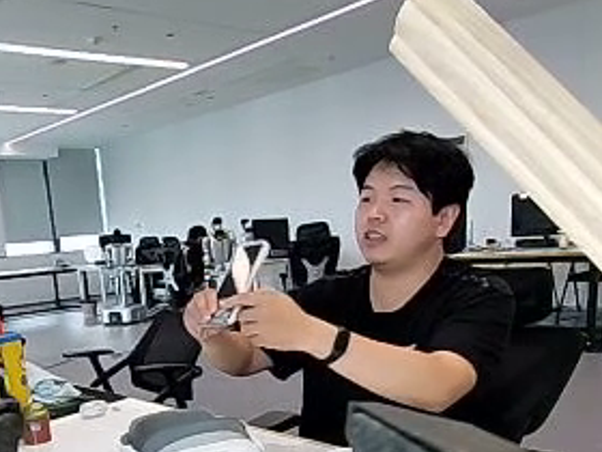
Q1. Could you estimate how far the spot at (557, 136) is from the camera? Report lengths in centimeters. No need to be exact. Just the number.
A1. 35

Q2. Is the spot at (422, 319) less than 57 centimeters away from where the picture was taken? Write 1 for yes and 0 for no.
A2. 0

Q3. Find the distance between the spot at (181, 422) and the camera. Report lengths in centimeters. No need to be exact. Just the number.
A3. 87

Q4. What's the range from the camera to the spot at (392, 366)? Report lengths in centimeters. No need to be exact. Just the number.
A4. 94

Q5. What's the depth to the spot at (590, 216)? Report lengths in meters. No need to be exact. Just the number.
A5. 0.34

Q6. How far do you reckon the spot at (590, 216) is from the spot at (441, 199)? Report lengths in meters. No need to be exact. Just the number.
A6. 0.79

